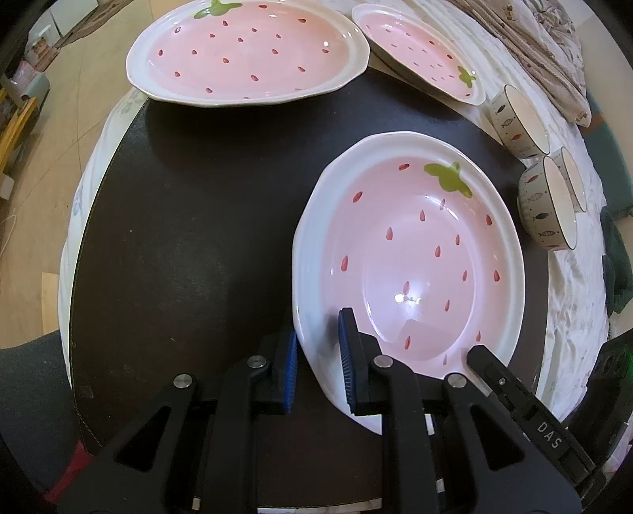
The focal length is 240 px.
From where the picture was taken, the dark mat at pixel 190,245 is about 12.5 centimeters away.
Straight-line distance, pixel 202,195 to the dark mat at pixel 190,245: 3.1 centimeters.
The distance from the camera to pixel 260,320 comes out to 12.9 centimeters.
